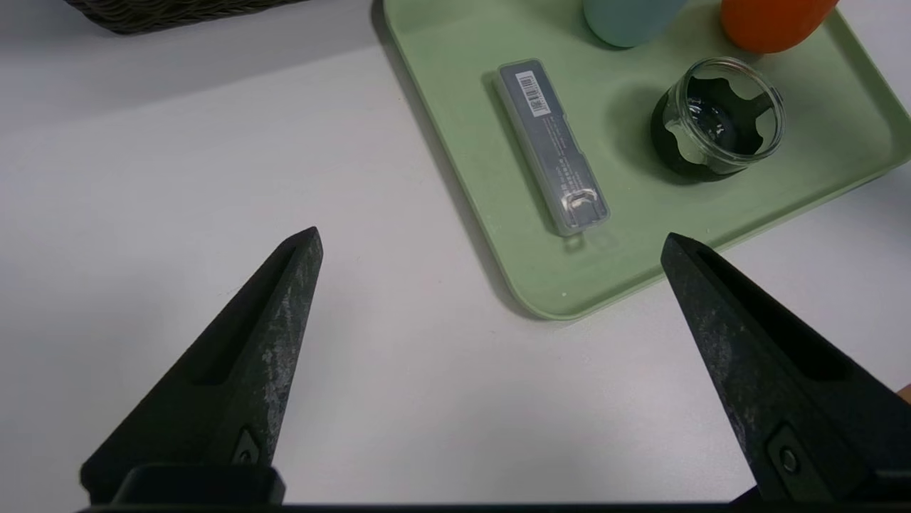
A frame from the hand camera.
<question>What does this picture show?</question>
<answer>Two dark gripper fingers reach over a white surface towards a green tray holding a slim case with a barcode label, a clear round container with a dark base, and a light blue and an orange object, with part of a dark woven item at the top left.</answer>
<question>Let me know the length of the case at column 552, row 145. In centimeters, please.</question>
<answer>12.4</answer>
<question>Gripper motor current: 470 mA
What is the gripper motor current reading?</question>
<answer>The gripper motor current is 470 mA.</answer>
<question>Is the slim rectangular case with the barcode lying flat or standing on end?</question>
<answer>It is lying flat.</answer>
<question>In this image, is the case at column 552, row 145 narrower than 5 cm? Yes or no?</question>
<answer>Yes.</answer>
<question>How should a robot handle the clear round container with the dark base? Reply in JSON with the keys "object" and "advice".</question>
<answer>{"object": "clear round container with dark base", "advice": "Grip it gently around its sides and keep it level, as the clear part may be breakable."}</answer>
